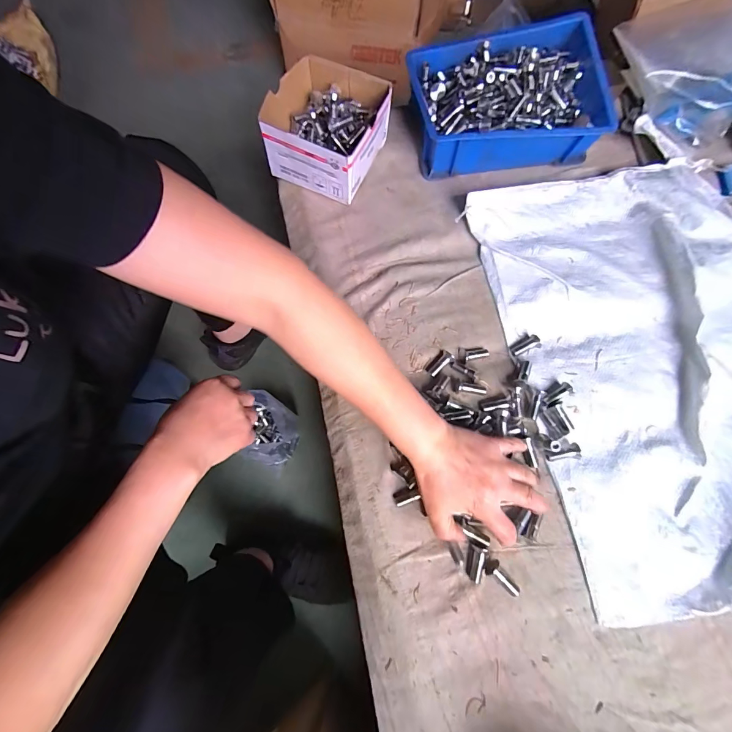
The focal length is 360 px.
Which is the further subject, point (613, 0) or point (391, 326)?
point (613, 0)

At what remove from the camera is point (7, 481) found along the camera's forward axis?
0.754ft

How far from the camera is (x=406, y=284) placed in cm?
48.5

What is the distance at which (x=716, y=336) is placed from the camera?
44.8cm

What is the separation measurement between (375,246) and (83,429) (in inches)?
16.05

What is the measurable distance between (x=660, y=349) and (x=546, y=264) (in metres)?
0.18

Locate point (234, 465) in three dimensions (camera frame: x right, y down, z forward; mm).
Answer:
(-265, 201, 733)

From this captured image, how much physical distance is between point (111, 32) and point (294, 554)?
5.408 ft

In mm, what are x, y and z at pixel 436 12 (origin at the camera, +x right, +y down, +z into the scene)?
(197, -995, 1022)

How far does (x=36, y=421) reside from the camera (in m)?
0.24

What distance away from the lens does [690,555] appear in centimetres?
38.3

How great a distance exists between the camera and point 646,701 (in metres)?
0.35

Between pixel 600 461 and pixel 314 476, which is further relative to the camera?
pixel 314 476

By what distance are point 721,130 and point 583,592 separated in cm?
71.9

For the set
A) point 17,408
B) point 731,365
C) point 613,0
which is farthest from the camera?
point 613,0

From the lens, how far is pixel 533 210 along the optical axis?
1.711 feet

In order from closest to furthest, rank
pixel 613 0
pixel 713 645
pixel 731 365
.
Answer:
pixel 713 645
pixel 731 365
pixel 613 0

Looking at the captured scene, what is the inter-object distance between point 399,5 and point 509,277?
786 millimetres

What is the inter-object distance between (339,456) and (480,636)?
22.8 cm

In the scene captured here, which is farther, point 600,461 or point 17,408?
point 600,461

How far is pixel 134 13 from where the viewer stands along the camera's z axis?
1.14m

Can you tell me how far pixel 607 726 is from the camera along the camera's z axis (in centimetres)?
34.2

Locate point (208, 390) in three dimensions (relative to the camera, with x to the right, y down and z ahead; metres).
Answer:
(-0.153, 0.024, 0.352)
